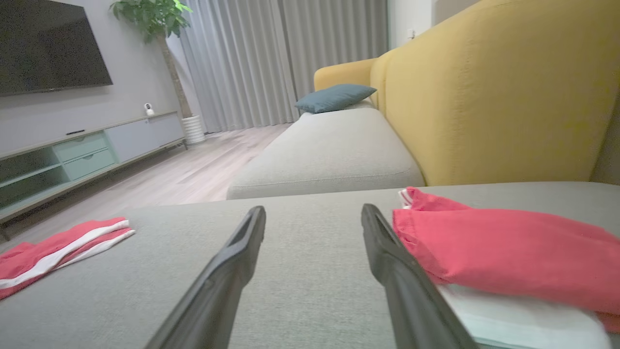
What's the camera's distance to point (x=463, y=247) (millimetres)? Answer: Looks like 200 mm.
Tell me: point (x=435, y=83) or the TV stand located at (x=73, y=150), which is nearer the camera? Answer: Point (x=435, y=83), it seems.
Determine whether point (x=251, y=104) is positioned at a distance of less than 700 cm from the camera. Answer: yes
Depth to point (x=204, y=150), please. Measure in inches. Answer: I'd say 113.7 in.
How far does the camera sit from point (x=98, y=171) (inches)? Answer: Around 77.8 in.
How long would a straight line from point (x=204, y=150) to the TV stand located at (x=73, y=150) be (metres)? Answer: I'd say 1.246 m.
